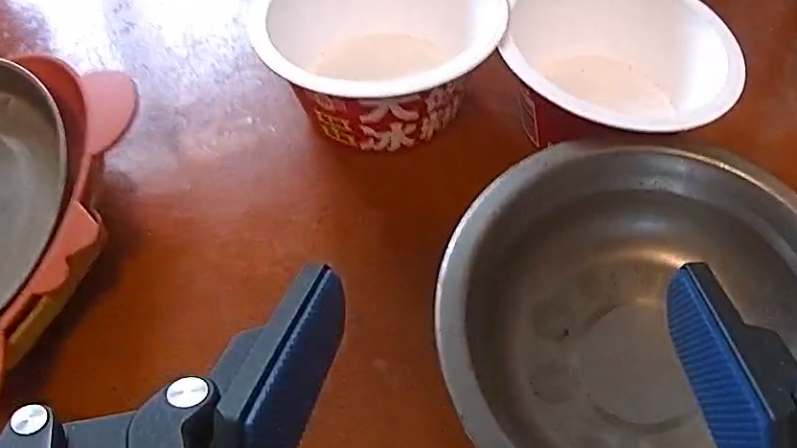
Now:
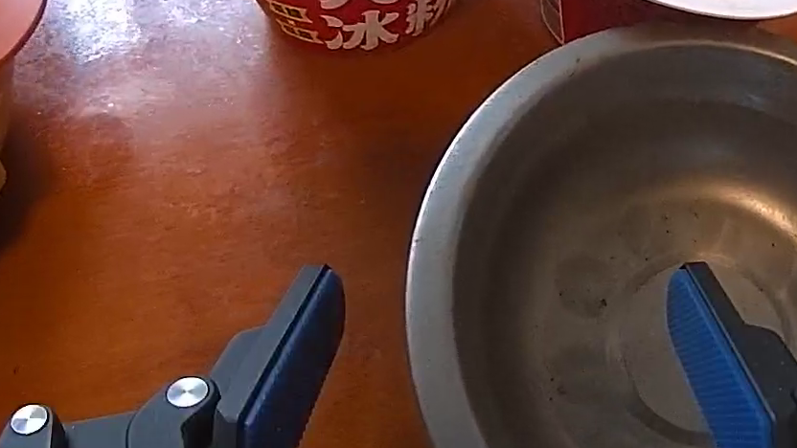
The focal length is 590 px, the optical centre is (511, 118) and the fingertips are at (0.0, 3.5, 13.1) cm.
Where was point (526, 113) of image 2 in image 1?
[513, 198]
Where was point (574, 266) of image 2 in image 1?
[544, 306]
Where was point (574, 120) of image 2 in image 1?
[546, 204]
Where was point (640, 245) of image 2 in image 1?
[594, 293]
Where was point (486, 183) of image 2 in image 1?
[485, 245]
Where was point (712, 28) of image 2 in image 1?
[646, 138]
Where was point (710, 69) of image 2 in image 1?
[646, 166]
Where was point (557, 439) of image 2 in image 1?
[539, 427]
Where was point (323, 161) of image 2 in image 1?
[361, 234]
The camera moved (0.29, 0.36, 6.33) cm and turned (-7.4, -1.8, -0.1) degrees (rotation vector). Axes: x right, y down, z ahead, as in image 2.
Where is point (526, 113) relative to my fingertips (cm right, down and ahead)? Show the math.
In image 1: (513, 198)
Lens distortion: too large to triangulate
Depth by eye ≈ 12.6 cm
Right of the camera = (x − centre x) × depth / focal length = (526 − 511) × 12.6 / 590 = 0.3 cm
Down from the camera = (y − centre y) × depth / focal length = (113 − 118) × 12.6 / 590 = -0.1 cm
Offset = (right, down, depth) − fingertips = (0.3, -0.1, 12.6) − (0.0, 3.5, 13.1) = (0.3, -3.6, -0.5) cm
Between the fingers? no
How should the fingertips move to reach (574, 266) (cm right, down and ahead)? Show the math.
In image 1: (544, 306)
Lens distortion: too large to triangulate
Depth by eye ≈ 14.0 cm
Right of the camera = (x − centre x) × depth / focal length = (574 − 511) × 14.0 / 590 = 1.5 cm
Down from the camera = (y − centre y) × depth / focal length = (266 − 118) × 14.0 / 590 = 3.5 cm
Offset = (right, down, depth) − fingertips = (1.5, 3.5, 14.0) − (0.0, 3.5, 13.1) = (1.5, 0.0, 0.9) cm
Between the fingers? maybe
